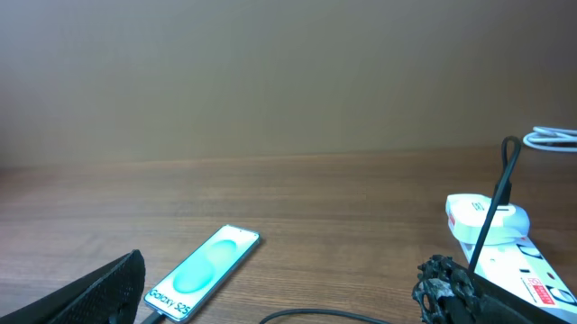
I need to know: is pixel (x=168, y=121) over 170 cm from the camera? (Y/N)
N
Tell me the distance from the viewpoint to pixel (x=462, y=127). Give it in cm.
56.1 cm
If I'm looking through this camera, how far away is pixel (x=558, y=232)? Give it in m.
0.342 m
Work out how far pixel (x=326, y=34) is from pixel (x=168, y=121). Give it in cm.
39.9 cm
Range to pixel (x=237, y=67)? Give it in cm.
58.9 cm
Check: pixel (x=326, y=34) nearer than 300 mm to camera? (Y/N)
N
